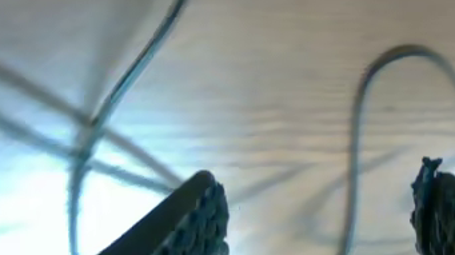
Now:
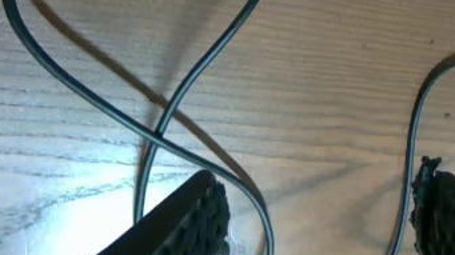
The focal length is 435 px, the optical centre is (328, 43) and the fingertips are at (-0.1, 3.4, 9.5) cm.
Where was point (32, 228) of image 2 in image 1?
out of view
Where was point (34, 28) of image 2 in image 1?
out of view
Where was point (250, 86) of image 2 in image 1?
[183, 97]
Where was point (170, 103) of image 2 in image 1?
[99, 123]
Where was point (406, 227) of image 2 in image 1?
[358, 223]
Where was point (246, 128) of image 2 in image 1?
[183, 141]
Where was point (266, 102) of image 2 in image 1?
[201, 112]
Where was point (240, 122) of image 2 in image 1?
[177, 135]
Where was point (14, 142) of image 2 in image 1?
out of view
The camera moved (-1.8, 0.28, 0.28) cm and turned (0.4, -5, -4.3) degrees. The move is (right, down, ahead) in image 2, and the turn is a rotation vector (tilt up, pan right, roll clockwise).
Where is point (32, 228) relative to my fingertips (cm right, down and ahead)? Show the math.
Same point in image 1: out of view, so can't triangulate
Depth by eye ≈ 21.2 cm
Right of the camera ≈ -14.6 cm
Down from the camera ≈ 9.2 cm
From the fingertips = (right, down, depth) - fingertips = (-14.6, 9.2, 21.2) - (-0.1, 3.4, 9.5) = (-14.5, 5.8, 11.7) cm
Between the fingers? no
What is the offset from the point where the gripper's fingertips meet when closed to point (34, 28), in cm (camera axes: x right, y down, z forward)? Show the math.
Same point in image 1: out of view, so can't triangulate
Depth by eye ≈ 20.3 cm
Right of the camera ≈ -13.9 cm
Down from the camera ≈ -0.7 cm
From the fingertips = (right, down, depth) - fingertips = (-13.9, -0.7, 20.3) - (-0.1, 3.4, 9.5) = (-13.8, -4.1, 10.8) cm
Between the fingers? no
